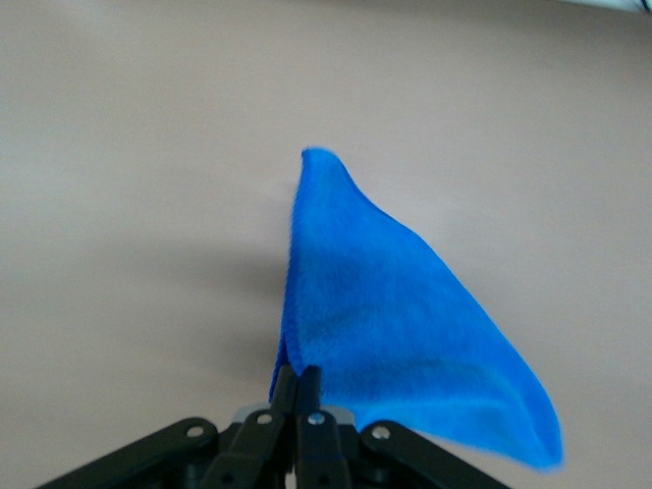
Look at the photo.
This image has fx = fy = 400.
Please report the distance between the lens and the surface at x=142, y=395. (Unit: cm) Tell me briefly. 35.2 cm from the camera.
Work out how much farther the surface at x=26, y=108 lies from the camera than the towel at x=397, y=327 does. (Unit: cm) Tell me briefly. The surface at x=26, y=108 sits 14.1 cm further back.
